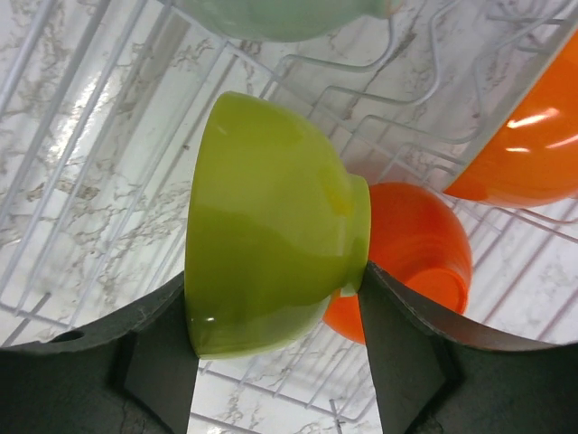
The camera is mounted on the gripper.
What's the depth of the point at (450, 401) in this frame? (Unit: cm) 6.6 cm
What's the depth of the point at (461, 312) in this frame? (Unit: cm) 19.9 cm
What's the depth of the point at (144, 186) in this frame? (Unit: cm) 22.0 cm
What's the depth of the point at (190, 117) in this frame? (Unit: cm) 21.3 cm
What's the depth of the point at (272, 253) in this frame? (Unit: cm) 10.8 cm
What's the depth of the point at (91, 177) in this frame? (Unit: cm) 21.2 cm
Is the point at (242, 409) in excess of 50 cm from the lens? No
